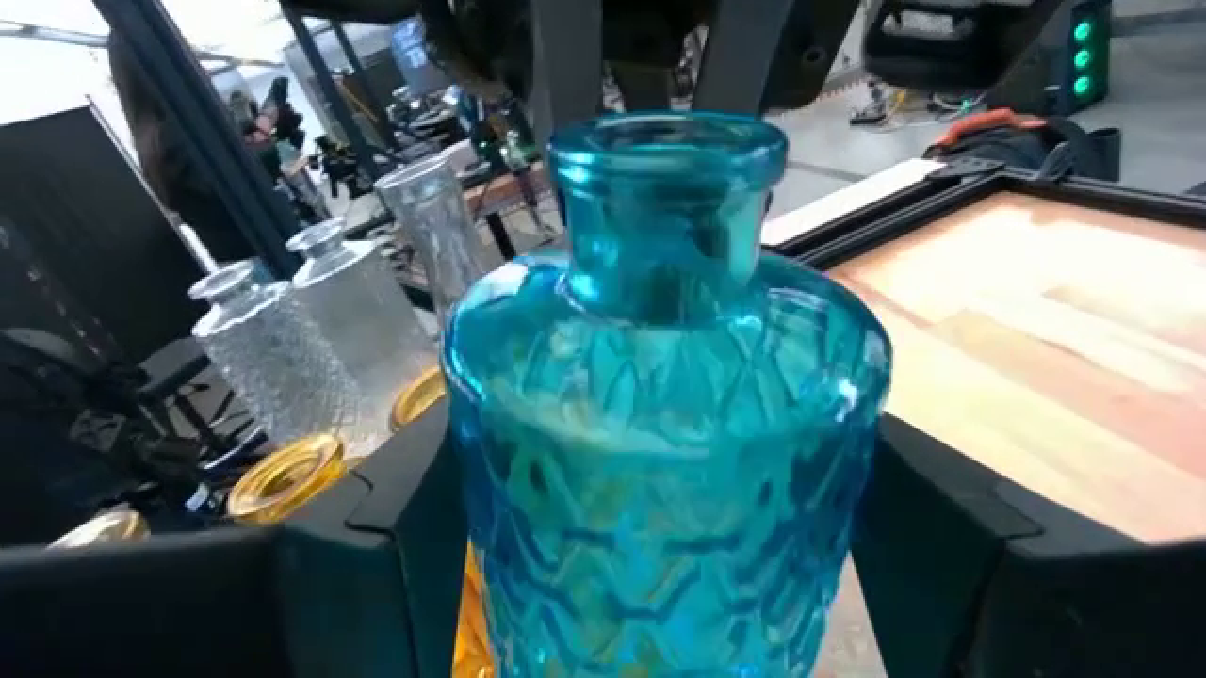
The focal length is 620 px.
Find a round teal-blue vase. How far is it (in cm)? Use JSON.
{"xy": [668, 364], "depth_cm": 8.2}
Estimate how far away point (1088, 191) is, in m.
0.60
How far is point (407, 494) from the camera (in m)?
0.08
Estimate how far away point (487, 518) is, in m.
0.09
